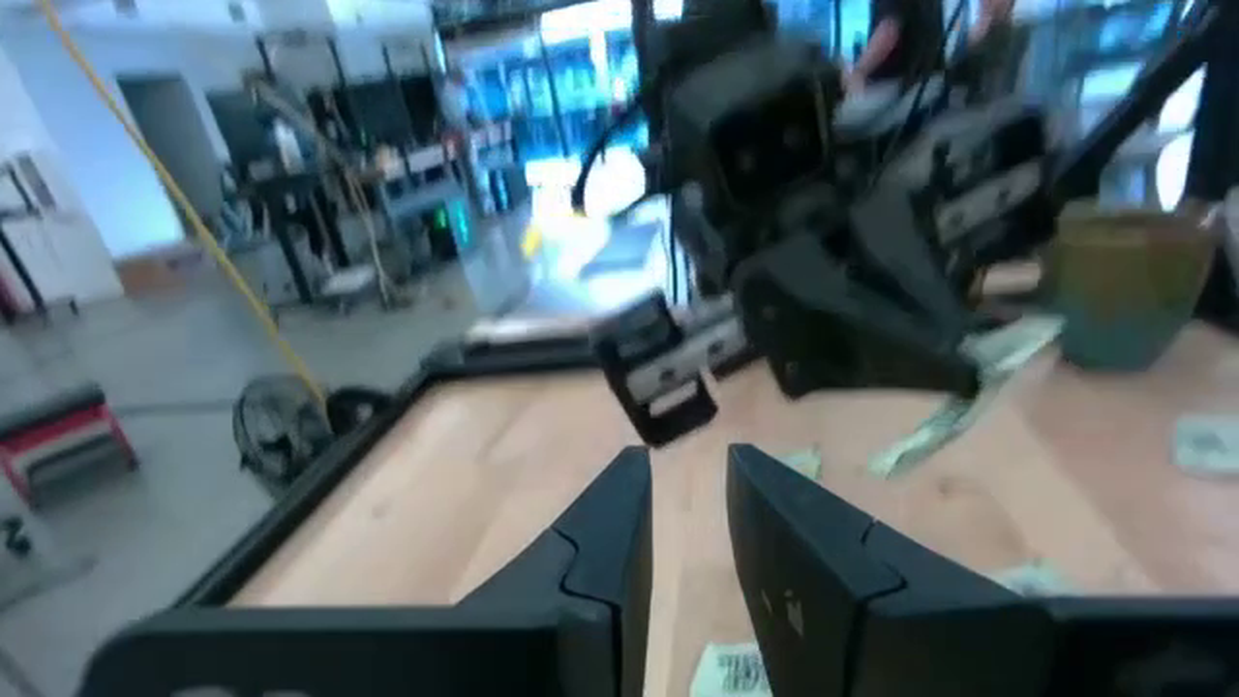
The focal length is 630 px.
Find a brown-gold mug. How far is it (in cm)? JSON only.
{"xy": [1133, 289], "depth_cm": 43.3}
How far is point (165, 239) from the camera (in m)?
5.36
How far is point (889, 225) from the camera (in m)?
0.20
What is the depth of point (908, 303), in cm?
18.0
